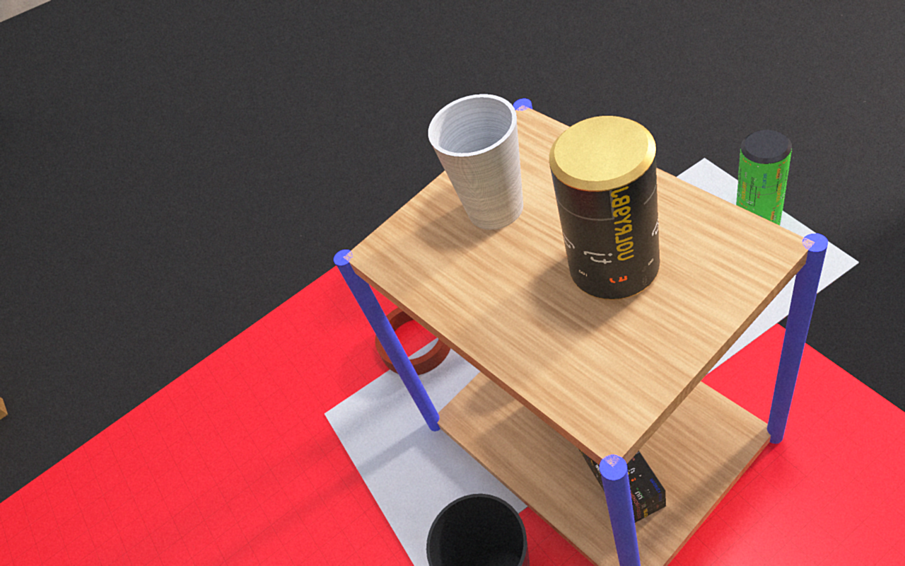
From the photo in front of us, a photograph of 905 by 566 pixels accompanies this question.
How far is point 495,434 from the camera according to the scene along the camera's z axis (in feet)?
2.739

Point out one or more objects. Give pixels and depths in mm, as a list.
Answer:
- can (763, 174): 841 mm

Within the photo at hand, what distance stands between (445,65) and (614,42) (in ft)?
1.691

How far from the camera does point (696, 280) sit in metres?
0.542

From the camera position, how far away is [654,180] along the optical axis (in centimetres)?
47.6

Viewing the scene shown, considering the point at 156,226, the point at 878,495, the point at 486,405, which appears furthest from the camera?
the point at 156,226

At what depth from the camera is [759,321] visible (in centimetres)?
85.9

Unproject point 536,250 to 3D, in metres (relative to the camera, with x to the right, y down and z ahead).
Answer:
(0.066, -0.026, 0.594)

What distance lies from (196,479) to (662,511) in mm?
543

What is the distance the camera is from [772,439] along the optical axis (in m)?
0.767

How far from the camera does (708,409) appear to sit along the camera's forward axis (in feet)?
2.604

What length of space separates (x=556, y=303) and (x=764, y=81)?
1680 mm

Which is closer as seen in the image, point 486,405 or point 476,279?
point 476,279

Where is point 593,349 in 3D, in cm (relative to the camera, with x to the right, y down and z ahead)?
(9.9, 4.6, 52.8)

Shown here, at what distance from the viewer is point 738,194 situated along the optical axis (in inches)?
35.37

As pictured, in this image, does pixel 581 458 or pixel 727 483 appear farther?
pixel 581 458

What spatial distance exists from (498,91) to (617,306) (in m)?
1.755

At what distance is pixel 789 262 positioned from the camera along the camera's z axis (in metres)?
0.533
